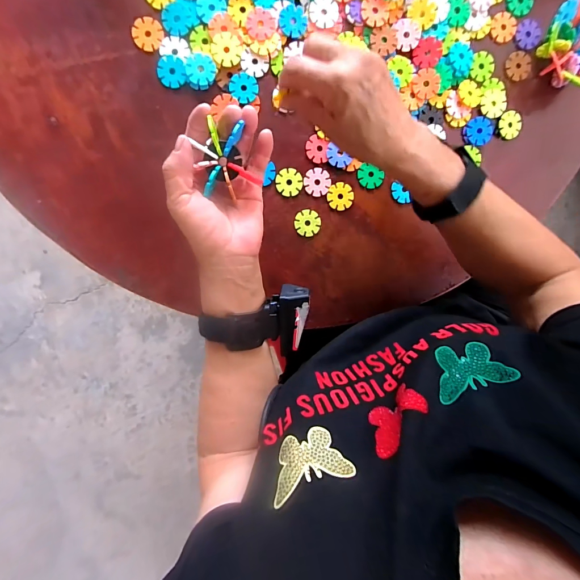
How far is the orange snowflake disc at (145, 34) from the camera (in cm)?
34.1
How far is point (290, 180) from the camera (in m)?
0.371
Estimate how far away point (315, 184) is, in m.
0.374
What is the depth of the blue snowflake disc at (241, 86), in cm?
35.3
